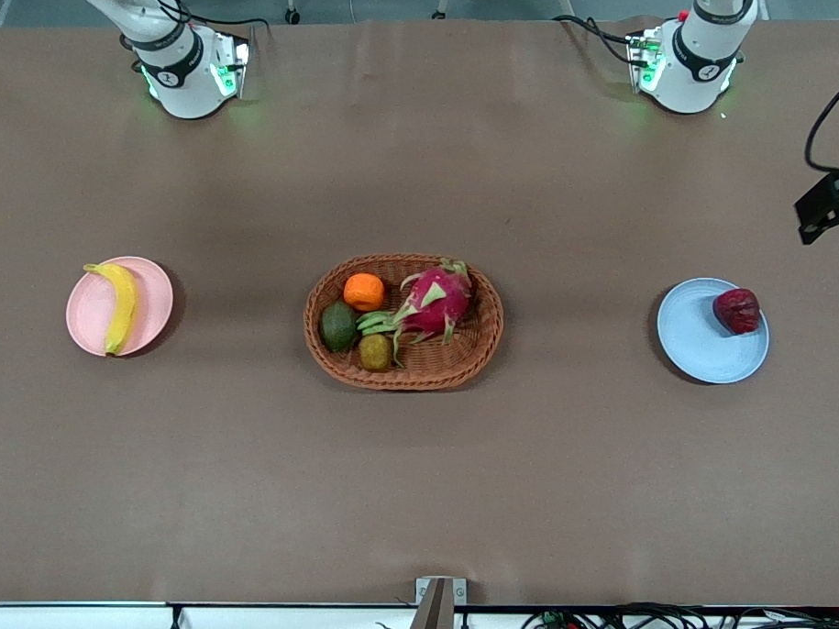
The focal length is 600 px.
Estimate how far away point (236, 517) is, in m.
1.009
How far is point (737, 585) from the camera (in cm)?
96.0
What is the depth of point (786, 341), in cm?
109.7
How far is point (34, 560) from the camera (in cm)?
98.9
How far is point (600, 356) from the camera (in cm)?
109.4
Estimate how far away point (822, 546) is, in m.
0.979
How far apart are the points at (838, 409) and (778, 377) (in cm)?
11.0
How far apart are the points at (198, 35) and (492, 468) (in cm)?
100.8
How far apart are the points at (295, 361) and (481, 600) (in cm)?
50.9
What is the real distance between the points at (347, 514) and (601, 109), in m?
0.956
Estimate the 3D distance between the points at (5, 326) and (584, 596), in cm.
113.7
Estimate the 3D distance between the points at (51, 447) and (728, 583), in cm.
115.4
